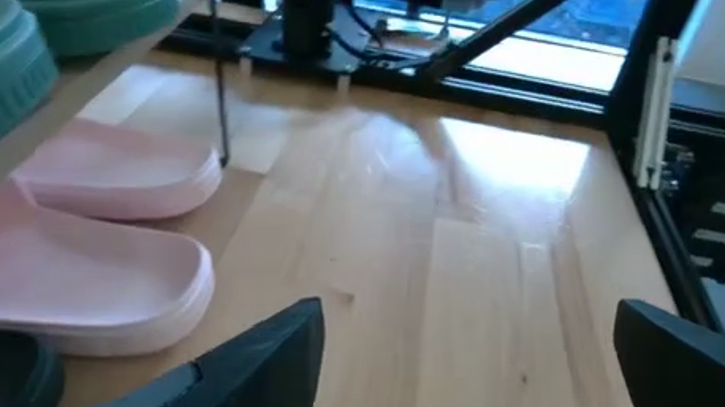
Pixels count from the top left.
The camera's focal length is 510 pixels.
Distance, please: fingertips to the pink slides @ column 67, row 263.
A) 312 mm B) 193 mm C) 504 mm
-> A) 312 mm
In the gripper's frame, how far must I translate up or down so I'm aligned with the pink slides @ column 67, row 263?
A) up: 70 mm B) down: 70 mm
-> B) down: 70 mm
